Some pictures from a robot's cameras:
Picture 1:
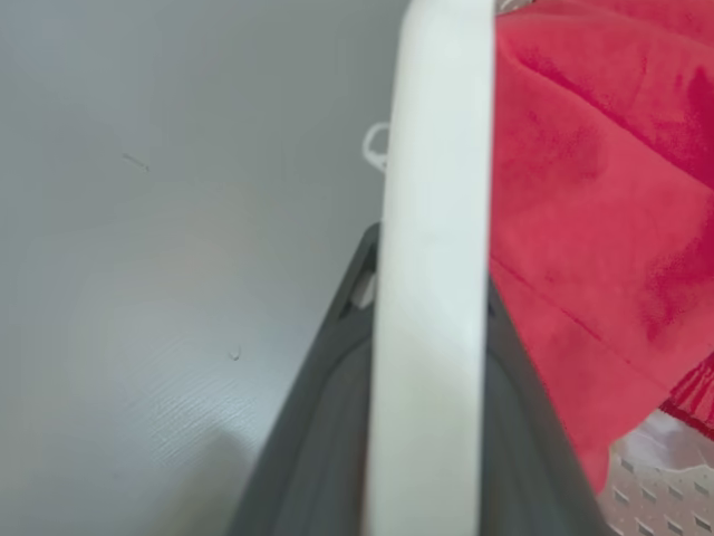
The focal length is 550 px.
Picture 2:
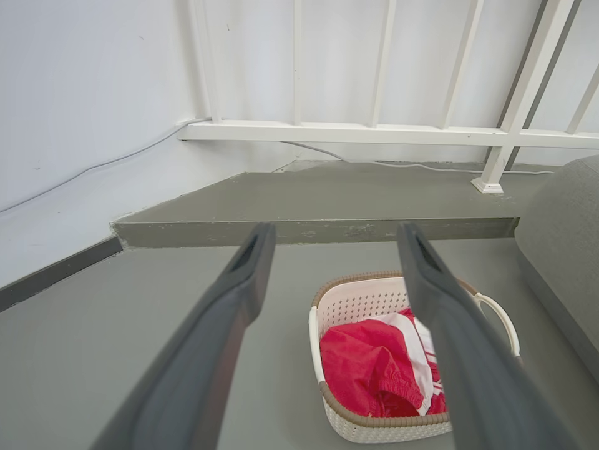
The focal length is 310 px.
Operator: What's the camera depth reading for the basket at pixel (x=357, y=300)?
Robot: About 53.3cm.
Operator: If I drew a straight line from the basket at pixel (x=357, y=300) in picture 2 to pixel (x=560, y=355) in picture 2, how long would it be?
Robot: About 40.2cm.
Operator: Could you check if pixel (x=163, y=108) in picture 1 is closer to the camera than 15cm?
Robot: No
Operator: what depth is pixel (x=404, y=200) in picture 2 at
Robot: 81.9cm.
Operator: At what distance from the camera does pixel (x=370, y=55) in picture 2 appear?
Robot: It's about 85.6cm away.
